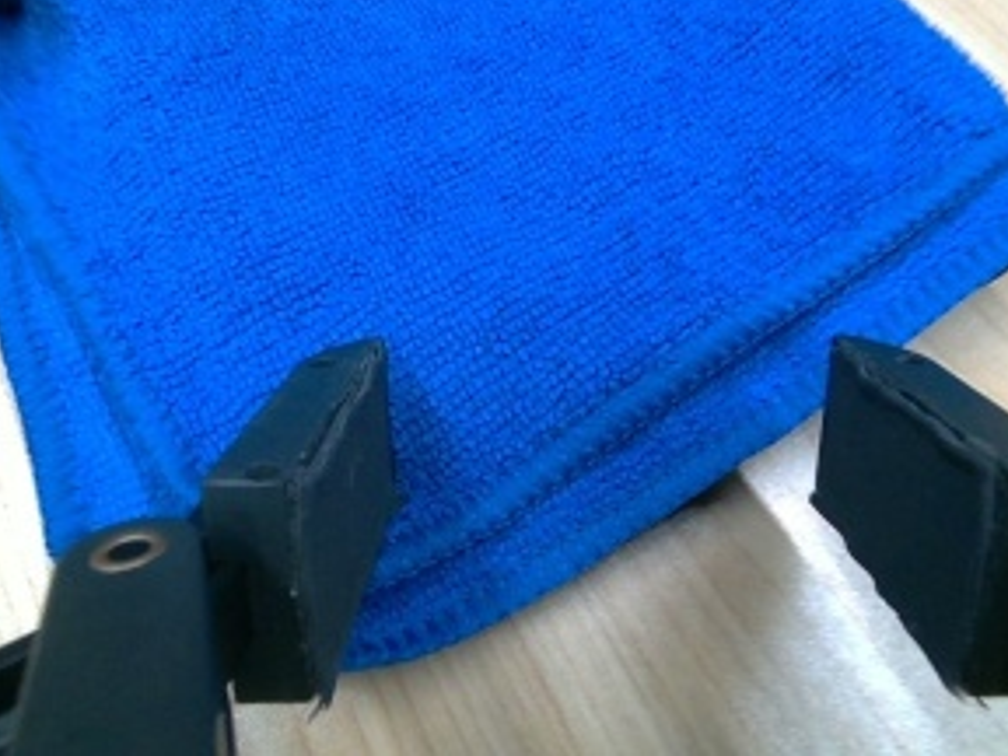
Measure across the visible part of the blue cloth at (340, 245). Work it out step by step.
Actual size ≈ 15.7 cm
Endpoints: (4, 348), (958, 56)
Size in pixels = sqrt((958 - 4)^2 + (348 - 56)^2) = 998 px
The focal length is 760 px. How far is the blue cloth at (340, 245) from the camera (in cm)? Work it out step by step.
Distance = focal length * actual size / size in pixels = 760 * 15.7 / 998 = 12.0 cm
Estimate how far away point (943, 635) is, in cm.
7.1
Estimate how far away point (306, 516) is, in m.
0.063
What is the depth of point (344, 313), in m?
0.106
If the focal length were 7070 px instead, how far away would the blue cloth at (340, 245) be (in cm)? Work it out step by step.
Distance = focal length * actual size / size in pixels = 7070 * 15.7 / 998 = 111.2 cm
